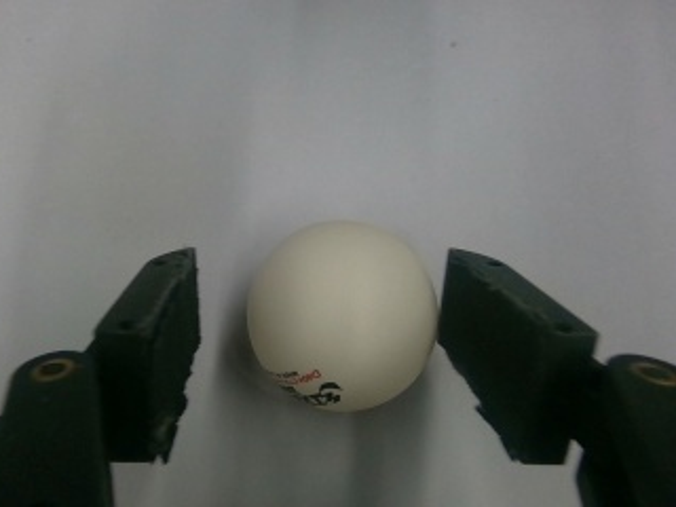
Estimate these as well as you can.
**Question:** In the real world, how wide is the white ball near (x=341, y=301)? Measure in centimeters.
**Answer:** 3.2 cm.

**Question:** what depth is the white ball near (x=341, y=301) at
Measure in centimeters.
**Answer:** 7.4 cm.

